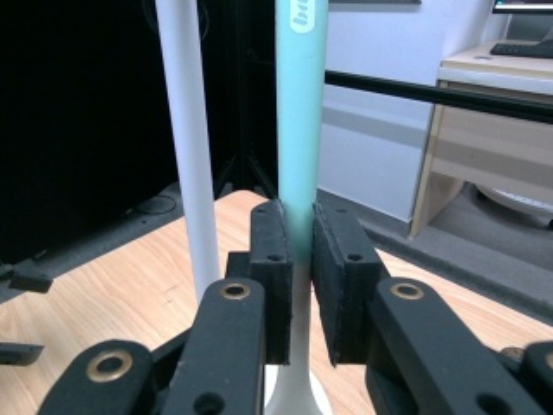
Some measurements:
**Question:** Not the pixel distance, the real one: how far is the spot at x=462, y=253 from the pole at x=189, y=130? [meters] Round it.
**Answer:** 1.6 m.

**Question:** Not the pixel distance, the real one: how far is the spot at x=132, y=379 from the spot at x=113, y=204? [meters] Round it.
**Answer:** 1.7 m.

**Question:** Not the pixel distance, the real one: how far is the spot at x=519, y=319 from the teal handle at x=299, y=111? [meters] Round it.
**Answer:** 0.5 m.

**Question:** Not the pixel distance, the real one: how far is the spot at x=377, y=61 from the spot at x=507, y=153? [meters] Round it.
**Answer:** 0.6 m.

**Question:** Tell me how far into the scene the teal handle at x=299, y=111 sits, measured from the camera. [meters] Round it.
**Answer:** 0.1 m.

